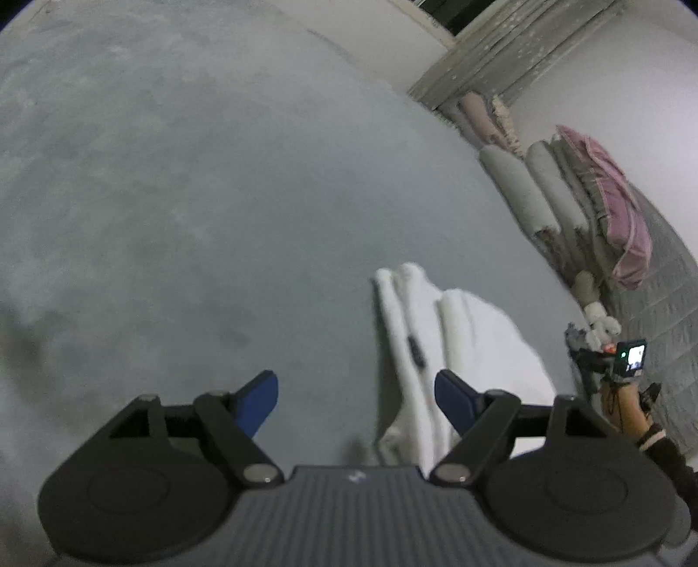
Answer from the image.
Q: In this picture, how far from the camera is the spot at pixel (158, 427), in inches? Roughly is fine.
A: 3 in
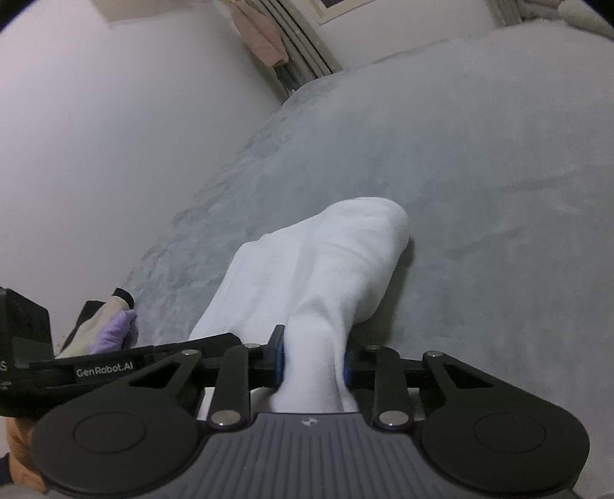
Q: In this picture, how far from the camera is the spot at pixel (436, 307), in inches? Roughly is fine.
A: 6 in
